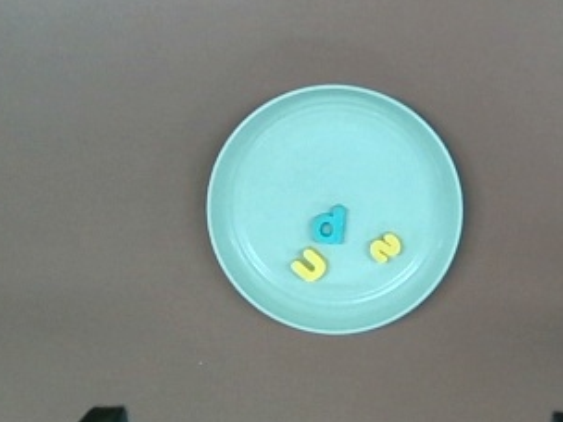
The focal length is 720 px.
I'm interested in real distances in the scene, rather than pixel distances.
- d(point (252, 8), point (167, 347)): 28.9 centimeters
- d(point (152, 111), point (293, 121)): 11.4 centimeters
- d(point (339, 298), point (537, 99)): 22.6 centimeters
